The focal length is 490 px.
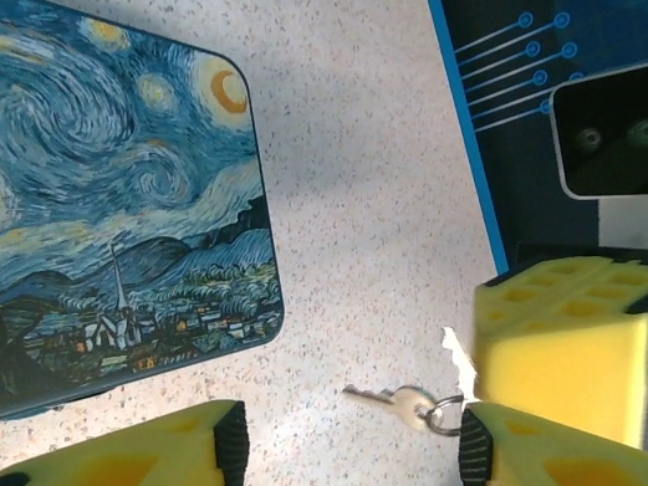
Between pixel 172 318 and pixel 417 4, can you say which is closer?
pixel 172 318

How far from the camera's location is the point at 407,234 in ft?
1.49

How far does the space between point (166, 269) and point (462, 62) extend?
1.943ft

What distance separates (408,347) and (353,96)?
226mm

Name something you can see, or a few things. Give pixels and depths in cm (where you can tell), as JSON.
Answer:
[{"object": "ring", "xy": [440, 417]}, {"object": "starry-night painting", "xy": [83, 187], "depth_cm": 16.0}]

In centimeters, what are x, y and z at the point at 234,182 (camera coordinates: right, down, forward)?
(-3.8, -2.6, 20.8)

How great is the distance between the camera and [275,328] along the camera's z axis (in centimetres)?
21.1

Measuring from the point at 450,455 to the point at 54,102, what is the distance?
16.70 inches

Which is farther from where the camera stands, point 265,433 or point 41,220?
point 265,433

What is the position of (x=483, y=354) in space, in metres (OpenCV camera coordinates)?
(0.037, 0.026, 0.111)

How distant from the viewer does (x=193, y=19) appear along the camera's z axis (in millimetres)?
307

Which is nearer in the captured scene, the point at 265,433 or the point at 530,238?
the point at 265,433

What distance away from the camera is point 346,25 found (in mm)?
442

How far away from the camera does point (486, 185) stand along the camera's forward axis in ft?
2.12

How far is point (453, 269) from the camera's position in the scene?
20.16 inches

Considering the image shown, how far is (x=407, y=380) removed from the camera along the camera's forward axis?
0.41 meters

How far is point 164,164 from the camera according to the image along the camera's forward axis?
184 mm

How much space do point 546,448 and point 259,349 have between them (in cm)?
24.3
